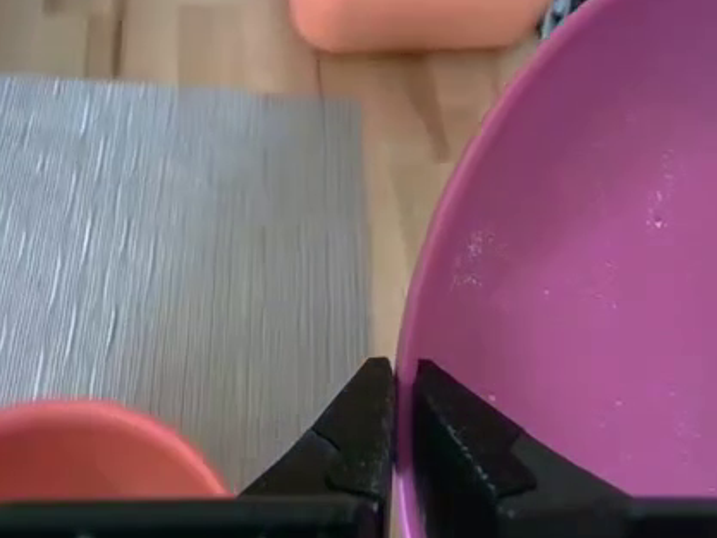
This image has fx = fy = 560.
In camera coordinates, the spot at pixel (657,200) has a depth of 14.6 centimetres.
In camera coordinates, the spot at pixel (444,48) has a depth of 42.0 centimetres.
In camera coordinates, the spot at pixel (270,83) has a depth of 38.5 centimetres.
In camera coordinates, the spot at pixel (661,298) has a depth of 14.9 centimetres.
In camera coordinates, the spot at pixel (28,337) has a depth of 28.2 centimetres.
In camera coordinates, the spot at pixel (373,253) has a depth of 34.2 centimetres.
